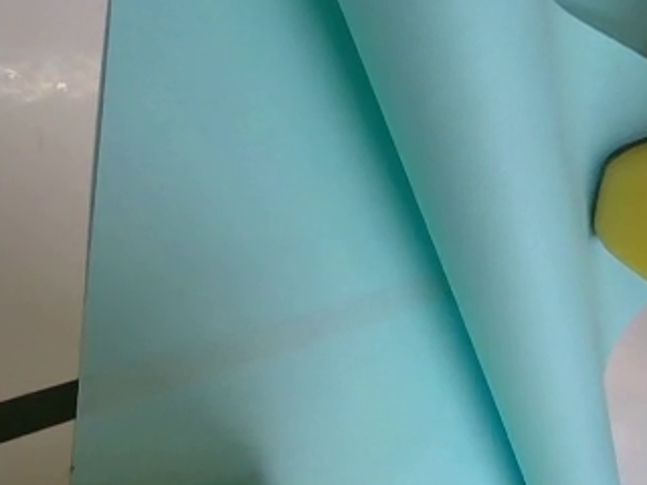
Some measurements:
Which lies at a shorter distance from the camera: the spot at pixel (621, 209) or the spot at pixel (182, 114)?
spot at pixel (182, 114)
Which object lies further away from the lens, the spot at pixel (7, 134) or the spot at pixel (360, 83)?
spot at pixel (360, 83)
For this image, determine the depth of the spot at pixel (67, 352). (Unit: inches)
2.9
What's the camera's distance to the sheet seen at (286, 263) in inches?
3.6
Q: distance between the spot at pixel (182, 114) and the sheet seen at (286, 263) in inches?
0.9
